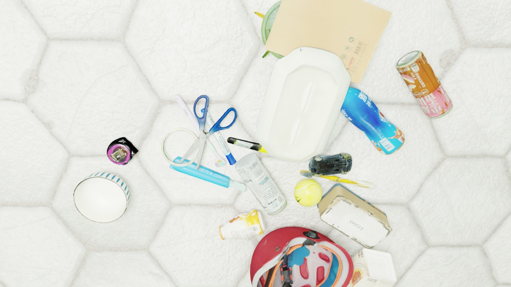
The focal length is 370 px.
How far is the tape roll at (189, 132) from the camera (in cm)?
81.9
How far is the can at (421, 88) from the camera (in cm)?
78.1
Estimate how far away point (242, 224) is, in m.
0.848
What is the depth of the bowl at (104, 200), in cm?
83.2
